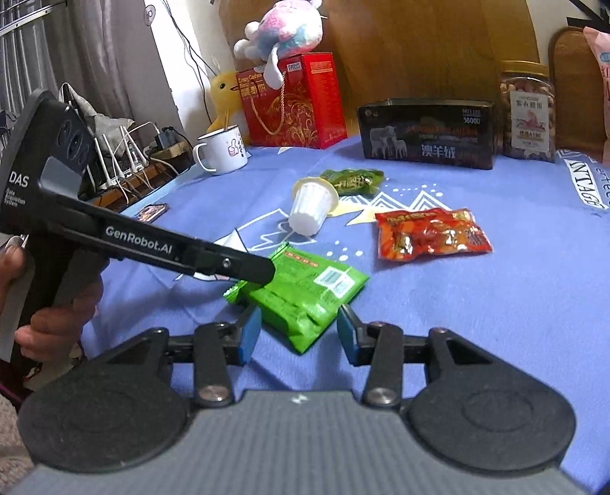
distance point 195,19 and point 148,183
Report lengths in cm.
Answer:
54.5 cm
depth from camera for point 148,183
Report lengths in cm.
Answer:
71.5 cm
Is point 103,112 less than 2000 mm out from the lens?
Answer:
Yes
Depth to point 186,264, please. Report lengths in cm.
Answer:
13.7 cm
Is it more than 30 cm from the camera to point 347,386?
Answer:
No
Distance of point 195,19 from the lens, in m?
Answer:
0.632 m
